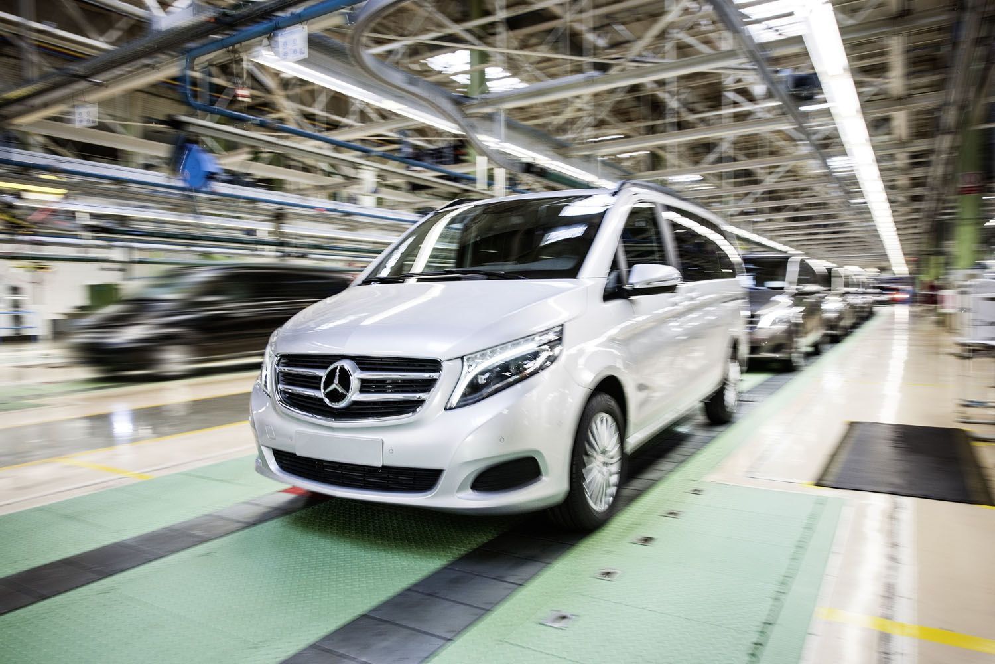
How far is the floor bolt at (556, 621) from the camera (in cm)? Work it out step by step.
Edge pixels: (541, 623), (576, 616)
True size: about 12.6 cm
Apparent size = sqrt((576 - 541)^2 + (623 - 616)^2) = 36 px
Focal length: about 650 px
Depth = focal length * true size / apparent size = 650 * 12.6 / 36 = 227.5 cm
